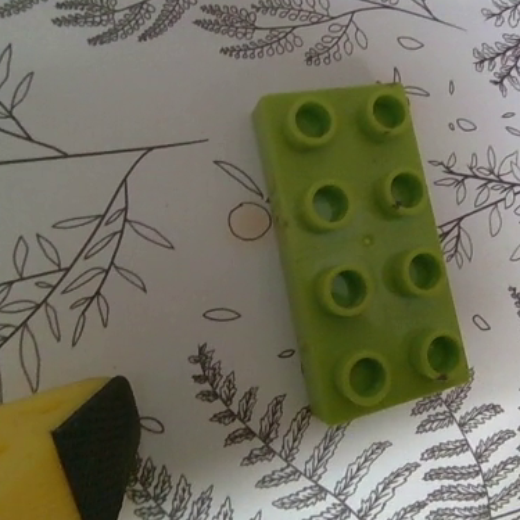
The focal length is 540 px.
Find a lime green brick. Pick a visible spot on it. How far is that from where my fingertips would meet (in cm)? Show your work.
Where the fingertips would meet: at (338, 402), depth ≈ 9.4 cm
Lime green brick: at (359, 246), depth ≈ 10.4 cm
Ahead = object depth - fingertip depth = 10.4 - 9.4 = 1.0 cm
Right of the fingertips ≈ 0.4 cm
Down from the fingertips ≈ -2.6 cm
Total distance = √(ahead² + right² + down²) = √(1.0² + 0.4² + (-2.6)²) = 2.8 cm
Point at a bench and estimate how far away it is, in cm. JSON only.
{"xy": [46, 260], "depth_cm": 9.6}
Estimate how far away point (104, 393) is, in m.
0.084
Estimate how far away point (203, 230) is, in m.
0.106
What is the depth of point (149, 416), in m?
0.097
